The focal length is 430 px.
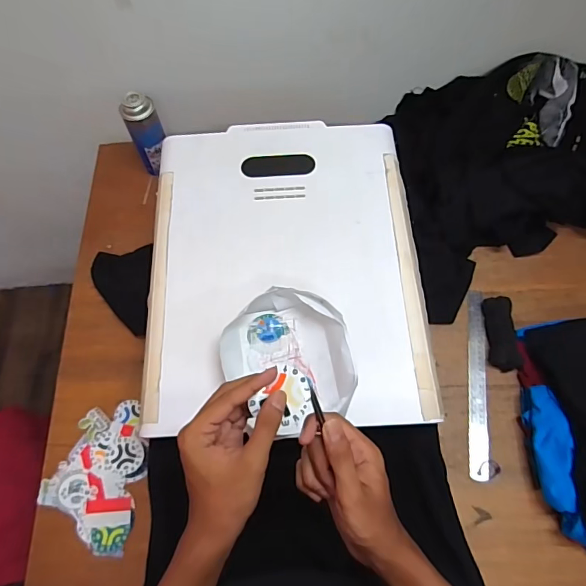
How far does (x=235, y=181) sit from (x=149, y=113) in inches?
10.21

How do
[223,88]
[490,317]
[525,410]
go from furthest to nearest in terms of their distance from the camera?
[223,88]
[490,317]
[525,410]

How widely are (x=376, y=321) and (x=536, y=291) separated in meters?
0.401

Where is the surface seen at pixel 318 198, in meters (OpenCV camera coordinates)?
(0.040, -0.153, 0.694)

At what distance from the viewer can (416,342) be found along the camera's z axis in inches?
23.72

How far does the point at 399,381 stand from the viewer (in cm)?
58.5

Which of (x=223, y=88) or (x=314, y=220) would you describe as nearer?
(x=314, y=220)

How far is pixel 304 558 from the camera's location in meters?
0.674

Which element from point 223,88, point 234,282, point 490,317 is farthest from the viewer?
point 223,88

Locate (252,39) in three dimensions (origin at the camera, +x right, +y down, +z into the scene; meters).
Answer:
(-0.083, -0.519, 0.877)

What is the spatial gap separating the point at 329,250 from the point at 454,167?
1.117 feet

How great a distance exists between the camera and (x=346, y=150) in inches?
28.58

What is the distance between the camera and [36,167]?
5.423 ft

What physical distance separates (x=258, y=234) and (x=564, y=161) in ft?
1.912

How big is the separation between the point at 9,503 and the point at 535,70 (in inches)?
53.18

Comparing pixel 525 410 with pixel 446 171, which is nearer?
pixel 525 410

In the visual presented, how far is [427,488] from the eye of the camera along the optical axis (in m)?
0.622

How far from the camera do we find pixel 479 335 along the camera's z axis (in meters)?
0.778

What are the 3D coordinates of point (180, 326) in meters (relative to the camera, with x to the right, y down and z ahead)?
(-0.161, 0.048, 0.619)

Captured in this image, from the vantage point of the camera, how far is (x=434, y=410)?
0.570 meters

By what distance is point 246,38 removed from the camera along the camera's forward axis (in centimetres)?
87.2

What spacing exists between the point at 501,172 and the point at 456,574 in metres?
0.641

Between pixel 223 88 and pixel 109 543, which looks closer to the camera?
pixel 109 543
